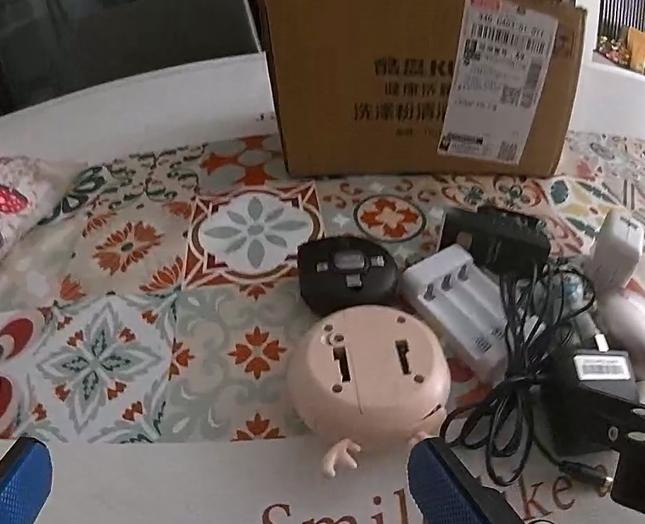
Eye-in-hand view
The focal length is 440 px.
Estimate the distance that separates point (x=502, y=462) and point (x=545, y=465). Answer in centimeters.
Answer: approx. 2.4 cm
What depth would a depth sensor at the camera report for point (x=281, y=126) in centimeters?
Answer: approx. 30.3 cm
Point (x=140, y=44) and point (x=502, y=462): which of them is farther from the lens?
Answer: point (x=140, y=44)
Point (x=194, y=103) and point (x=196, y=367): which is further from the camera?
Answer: point (x=194, y=103)
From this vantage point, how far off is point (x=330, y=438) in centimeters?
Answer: approx. 16.3 cm
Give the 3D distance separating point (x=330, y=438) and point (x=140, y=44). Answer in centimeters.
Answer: approx. 70.3 cm
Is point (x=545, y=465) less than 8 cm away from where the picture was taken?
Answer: no
